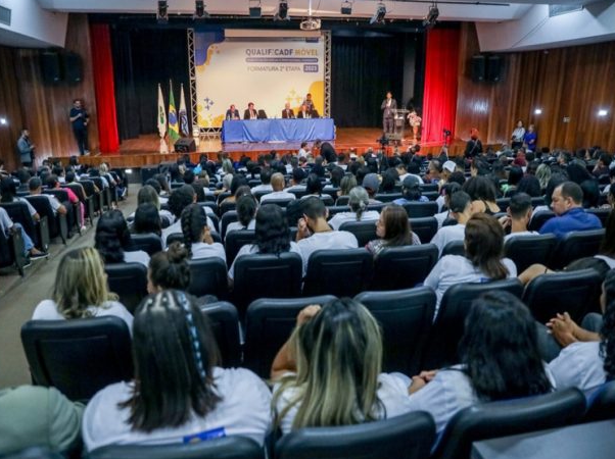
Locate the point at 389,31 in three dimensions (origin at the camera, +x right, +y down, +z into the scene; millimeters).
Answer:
(2229, -5393, 13725)

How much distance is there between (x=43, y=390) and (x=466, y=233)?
7.04 ft

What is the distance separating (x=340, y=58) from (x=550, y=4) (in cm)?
775

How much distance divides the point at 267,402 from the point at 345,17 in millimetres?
12888

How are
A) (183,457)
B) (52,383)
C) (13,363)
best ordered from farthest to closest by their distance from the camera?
(13,363) > (52,383) > (183,457)

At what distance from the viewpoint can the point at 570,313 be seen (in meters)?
2.80

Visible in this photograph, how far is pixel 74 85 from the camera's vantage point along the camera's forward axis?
40.9 feet

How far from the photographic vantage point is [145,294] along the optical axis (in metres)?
3.11

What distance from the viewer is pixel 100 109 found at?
42.3 feet

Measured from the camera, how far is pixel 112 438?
141 cm

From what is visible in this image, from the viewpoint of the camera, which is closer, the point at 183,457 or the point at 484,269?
the point at 183,457

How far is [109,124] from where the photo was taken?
13.0 metres

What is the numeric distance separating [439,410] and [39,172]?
8.21 meters

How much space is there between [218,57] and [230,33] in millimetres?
785

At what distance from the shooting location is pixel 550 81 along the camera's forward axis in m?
13.7

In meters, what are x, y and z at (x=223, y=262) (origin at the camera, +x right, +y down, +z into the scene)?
(-0.51, 0.20, 3.05)

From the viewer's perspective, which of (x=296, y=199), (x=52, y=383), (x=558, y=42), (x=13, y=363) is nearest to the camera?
(x=52, y=383)

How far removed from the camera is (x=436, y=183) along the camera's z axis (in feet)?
22.0

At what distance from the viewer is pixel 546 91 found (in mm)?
13835

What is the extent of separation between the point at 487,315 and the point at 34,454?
1327 millimetres

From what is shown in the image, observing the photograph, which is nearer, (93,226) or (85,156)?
(93,226)

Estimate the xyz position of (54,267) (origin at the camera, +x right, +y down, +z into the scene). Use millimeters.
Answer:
(-2897, 439, 5682)

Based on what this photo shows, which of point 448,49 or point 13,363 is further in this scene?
point 448,49
